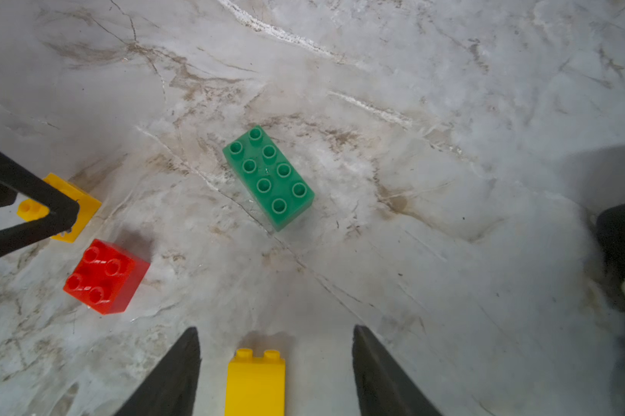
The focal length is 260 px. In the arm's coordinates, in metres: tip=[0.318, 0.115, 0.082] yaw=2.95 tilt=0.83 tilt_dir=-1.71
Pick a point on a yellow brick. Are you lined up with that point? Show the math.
Yellow brick: pixel (256, 376)
Spot straight below the gripper: (285, 324)
Error right in the picture ≈ -0.016 m
Error up in the picture ≈ -0.023 m
Picture right, in the arm's axes = (cos(yaw), sin(yaw)) = (cos(2.95), sin(2.95)) = (-0.982, 0.190)
Picture up, in the arm's axes = (-sin(yaw), cos(yaw)) = (-0.190, -0.982)
Move = error right × picture right + error up × picture up = -0.016 × (-0.982, 0.190) + (-0.023) × (-0.190, -0.982) = (0.020, 0.020) m
Target = tip + move = (0.318, 0.115) + (0.020, 0.020) = (0.338, 0.135) m
Distance to move = √(0.020² + 0.020²) = 0.028 m
Lined up (within 0.02 m)? 0.028 ≥ 0.02, so no
